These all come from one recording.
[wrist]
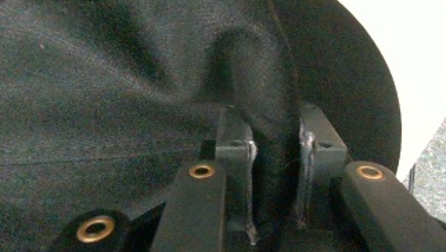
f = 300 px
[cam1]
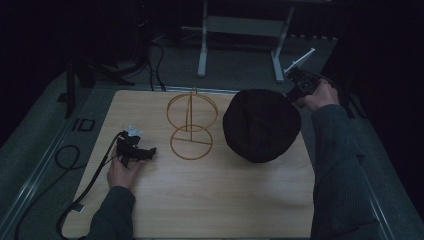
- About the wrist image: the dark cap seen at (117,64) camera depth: 12.6 cm
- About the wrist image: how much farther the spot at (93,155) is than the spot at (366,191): 6.9 cm
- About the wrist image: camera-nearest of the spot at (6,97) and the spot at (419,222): the spot at (419,222)
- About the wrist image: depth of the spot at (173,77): 12.0 cm
